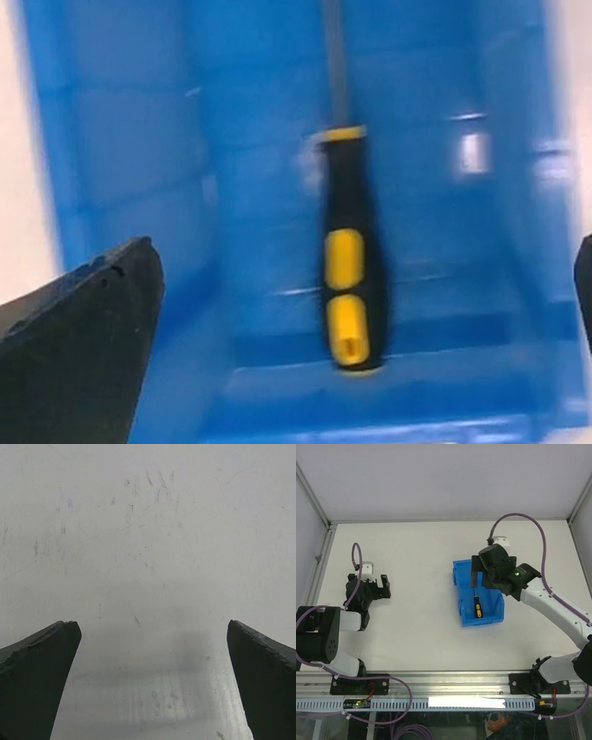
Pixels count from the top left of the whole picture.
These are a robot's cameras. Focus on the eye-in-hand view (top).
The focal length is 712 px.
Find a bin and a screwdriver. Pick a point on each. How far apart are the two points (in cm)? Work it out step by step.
Bin: pixel (108, 129), depth ~ 23.6 cm
Screwdriver: pixel (349, 263), depth ~ 29.1 cm
Gap across the image ~ 9.4 cm
Depth gap = 29.1 - 23.6 = 5.5 cm
Straight-line distance = sqrt(gap across the image**2 + depth gap**2) = sqrt(9.4**2 + 5.5**2) = 10.9 cm
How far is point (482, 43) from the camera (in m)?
0.292
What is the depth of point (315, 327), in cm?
31.9
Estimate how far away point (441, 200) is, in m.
0.309
